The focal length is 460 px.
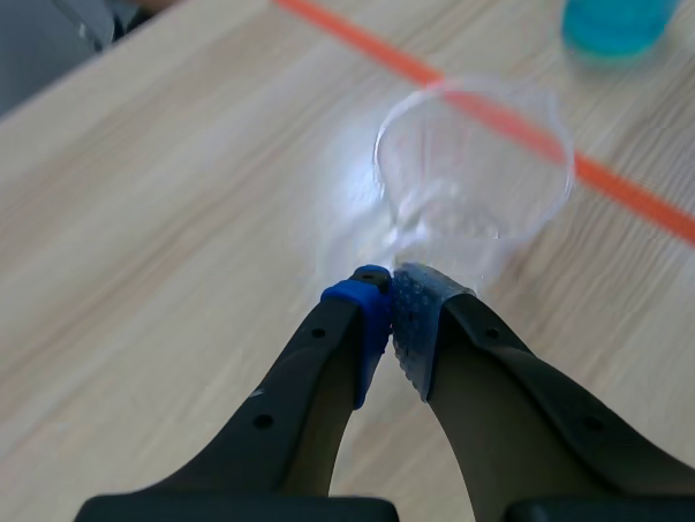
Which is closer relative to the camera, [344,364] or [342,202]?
[344,364]

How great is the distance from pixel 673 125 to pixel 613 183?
0.072m

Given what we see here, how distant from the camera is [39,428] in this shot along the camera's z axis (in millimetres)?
262

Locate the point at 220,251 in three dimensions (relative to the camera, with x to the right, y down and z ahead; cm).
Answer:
(-8.4, -0.6, 30.4)

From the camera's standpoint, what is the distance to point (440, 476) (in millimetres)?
231

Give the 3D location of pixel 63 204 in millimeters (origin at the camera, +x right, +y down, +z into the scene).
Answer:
(-208, -42, 334)

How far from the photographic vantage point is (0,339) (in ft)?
0.950

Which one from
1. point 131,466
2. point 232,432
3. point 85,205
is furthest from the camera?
point 85,205

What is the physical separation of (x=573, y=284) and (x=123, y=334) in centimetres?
27.9

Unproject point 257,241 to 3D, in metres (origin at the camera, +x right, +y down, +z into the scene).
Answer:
(-0.060, -0.013, 0.305)

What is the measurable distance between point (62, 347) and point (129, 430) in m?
0.074

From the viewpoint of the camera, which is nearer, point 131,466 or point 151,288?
point 131,466

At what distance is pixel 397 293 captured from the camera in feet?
0.374

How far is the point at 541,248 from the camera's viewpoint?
28.3 centimetres

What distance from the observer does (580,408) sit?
0.065 meters

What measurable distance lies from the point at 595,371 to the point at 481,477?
201 millimetres

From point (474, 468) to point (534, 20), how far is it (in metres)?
0.402

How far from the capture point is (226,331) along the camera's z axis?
27.8 cm

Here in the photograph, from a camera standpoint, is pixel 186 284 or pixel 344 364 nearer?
pixel 344 364

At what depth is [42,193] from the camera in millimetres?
341

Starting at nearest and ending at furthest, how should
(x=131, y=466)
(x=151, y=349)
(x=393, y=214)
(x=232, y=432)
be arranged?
(x=232, y=432) → (x=131, y=466) → (x=151, y=349) → (x=393, y=214)

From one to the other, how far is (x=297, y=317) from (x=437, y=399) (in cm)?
18.4

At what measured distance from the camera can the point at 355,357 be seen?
0.098 metres
